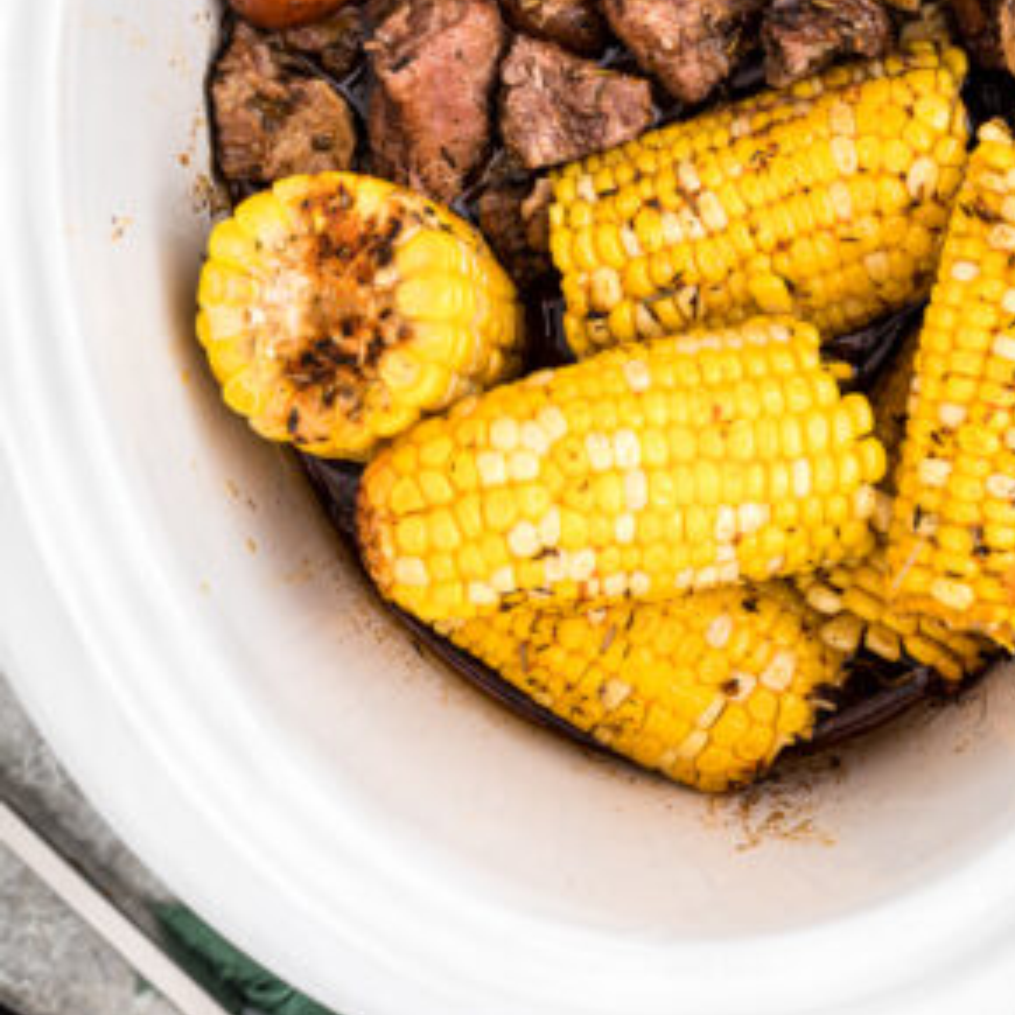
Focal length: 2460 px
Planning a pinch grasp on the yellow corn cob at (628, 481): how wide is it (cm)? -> 4.6 cm.
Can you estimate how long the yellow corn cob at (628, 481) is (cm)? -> 9.8 cm.
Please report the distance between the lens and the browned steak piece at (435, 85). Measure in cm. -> 50.5 cm.
